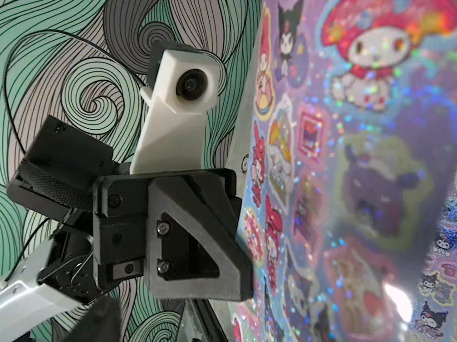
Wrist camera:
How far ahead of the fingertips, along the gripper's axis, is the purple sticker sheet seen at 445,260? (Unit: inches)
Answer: 5.1in
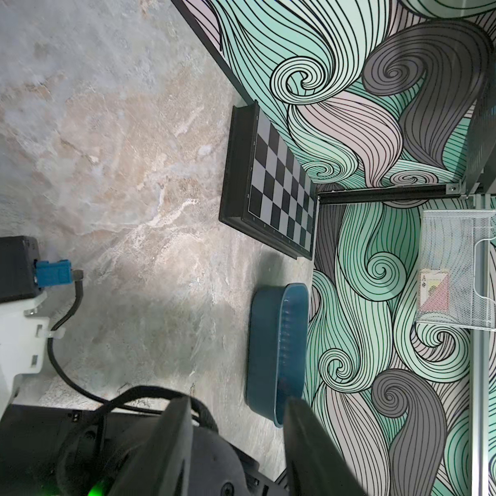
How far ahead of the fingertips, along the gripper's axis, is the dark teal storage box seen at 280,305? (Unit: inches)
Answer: 13.0in
